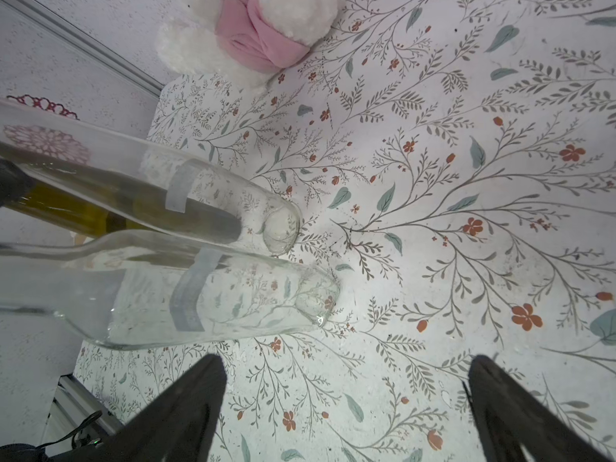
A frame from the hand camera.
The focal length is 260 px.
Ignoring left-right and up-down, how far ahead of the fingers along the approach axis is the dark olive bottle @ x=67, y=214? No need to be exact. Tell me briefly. 7 in from the fingertips.
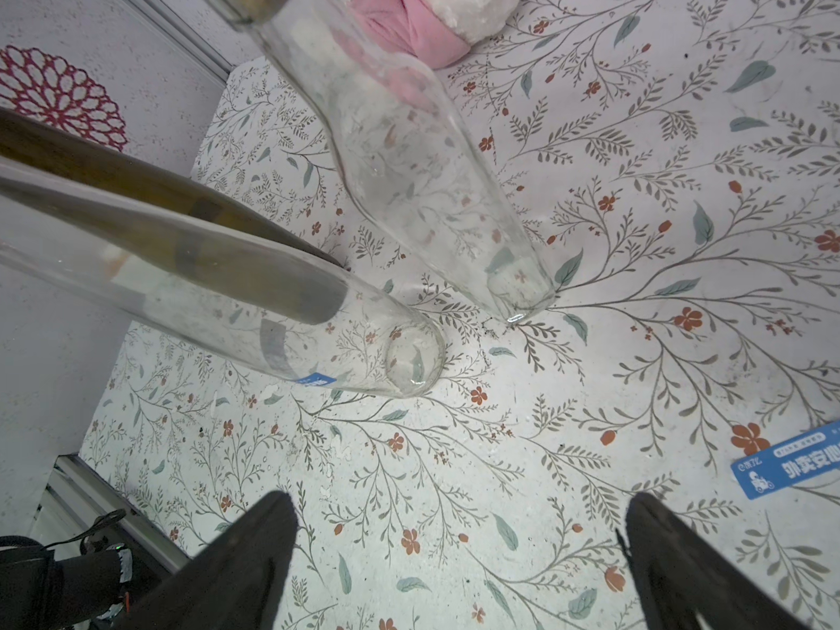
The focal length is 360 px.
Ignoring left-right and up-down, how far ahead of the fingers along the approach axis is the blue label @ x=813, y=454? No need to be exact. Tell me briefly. 3 in from the fingertips.
